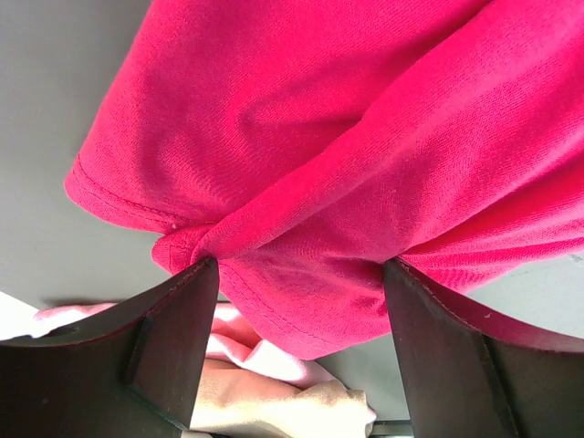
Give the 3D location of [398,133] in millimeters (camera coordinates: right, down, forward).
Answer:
(27, -23, 95)

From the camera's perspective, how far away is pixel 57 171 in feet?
0.498

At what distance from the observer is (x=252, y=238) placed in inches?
4.95

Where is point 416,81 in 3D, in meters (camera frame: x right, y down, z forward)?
(0.030, -0.035, 0.089)

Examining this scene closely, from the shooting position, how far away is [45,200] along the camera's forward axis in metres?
0.169

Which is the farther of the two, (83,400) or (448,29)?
(448,29)

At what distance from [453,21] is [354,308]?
11.5cm

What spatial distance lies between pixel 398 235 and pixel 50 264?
21.1 cm

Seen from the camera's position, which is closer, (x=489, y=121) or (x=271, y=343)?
(x=489, y=121)

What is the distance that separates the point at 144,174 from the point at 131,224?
3.1cm

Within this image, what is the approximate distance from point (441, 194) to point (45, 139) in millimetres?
148

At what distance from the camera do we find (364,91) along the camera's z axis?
9.9cm

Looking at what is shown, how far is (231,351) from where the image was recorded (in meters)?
0.199

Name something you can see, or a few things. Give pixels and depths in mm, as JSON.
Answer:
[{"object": "cloth", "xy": [318, 136], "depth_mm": 110}]

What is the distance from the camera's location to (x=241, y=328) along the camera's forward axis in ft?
0.683

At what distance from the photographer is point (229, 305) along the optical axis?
204 millimetres

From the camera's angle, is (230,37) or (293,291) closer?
(230,37)

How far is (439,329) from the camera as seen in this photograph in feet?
0.285
